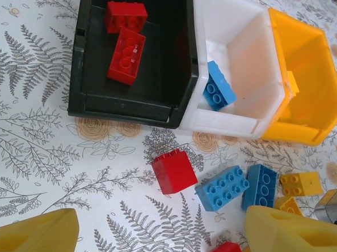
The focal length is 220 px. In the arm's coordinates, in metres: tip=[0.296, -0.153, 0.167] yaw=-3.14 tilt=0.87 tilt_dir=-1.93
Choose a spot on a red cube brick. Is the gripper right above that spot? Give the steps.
Red cube brick: pixel (173, 172)
Going straight down, the gripper lands at: (104, 216)
Gap right in the image ~ 0.065 m
Gap up in the image ~ 0.045 m
Image right, in the arm's axes = (cos(yaw), sin(yaw)) = (cos(-3.14), sin(-3.14)) = (-1.000, -0.002)
Image up, in the arm's axes = (-sin(yaw), cos(yaw)) = (0.002, -1.000)
Move = gap right * image right + gap up * image up = 0.065 * (-1.000, -0.002) + 0.045 * (0.002, -1.000) = (-0.065, -0.045) m
New position = tip + move = (0.296, -0.153) + (-0.065, -0.045) = (0.231, -0.198) m
Length of the move = sqrt((-0.065)**2 + (-0.045)**2) = 0.079 m
Lined up (within 0.02 m)? 0.079 >= 0.02, so no
